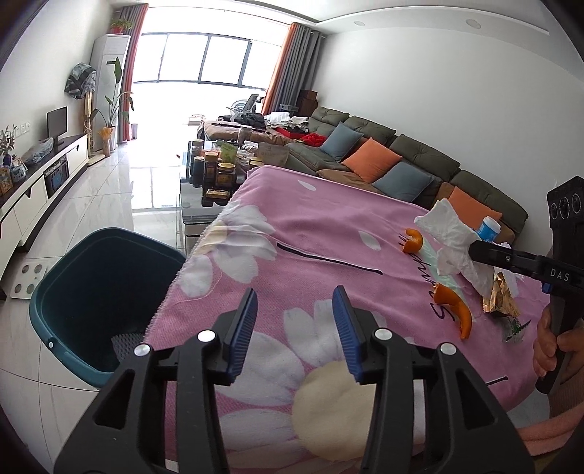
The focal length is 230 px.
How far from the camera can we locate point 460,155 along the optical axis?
54.08 inches

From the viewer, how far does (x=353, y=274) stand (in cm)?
20.3

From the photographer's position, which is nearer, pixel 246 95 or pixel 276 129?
pixel 276 129

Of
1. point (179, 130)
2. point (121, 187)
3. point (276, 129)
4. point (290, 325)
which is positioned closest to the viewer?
point (290, 325)

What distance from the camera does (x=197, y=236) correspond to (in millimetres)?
736

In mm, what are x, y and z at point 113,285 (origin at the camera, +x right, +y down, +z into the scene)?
(-241, 66, 219)

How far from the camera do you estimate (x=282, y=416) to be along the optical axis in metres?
0.091

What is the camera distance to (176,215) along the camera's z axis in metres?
1.365

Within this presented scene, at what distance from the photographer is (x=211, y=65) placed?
3182mm

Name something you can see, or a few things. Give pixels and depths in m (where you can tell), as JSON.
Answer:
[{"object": "teal bin", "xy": [91, 291]}, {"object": "pink cloth", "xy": [292, 226], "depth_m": 0.239}, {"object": "tissue", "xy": [453, 237], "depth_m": 0.158}]

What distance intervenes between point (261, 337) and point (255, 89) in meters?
4.804

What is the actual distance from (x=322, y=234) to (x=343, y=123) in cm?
241.6

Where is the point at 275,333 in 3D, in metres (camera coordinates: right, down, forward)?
(-0.013, 0.063, 0.134)

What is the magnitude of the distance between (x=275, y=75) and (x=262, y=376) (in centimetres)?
362.8

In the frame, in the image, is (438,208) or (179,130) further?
(179,130)

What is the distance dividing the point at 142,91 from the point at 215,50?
5.174 ft

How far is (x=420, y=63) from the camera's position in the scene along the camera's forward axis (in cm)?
149.3

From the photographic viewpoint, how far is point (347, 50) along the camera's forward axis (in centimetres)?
230.2
